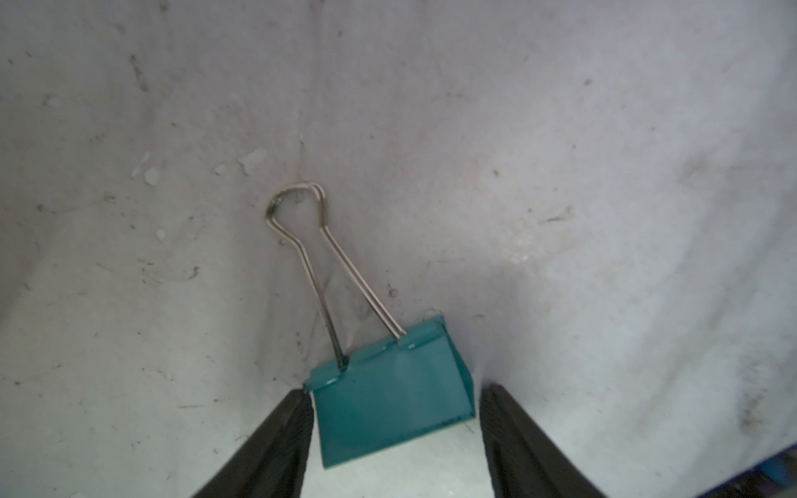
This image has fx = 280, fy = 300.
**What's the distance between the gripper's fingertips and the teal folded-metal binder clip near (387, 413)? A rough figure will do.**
1 cm.

